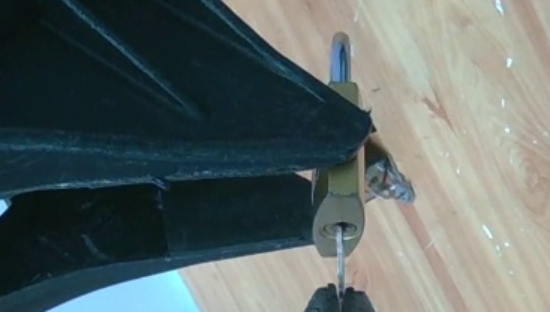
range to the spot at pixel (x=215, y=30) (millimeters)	152
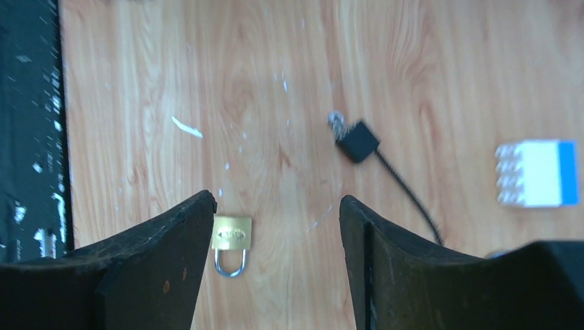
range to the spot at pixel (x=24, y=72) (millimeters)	276
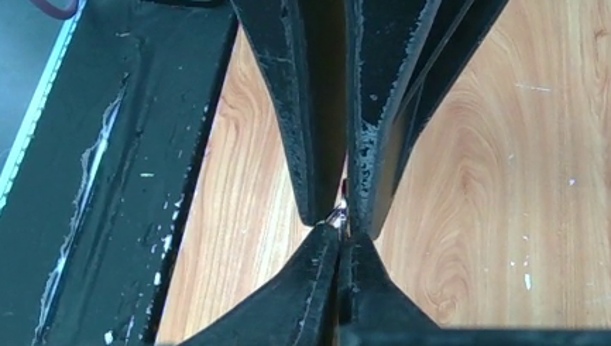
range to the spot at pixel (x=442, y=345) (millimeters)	34
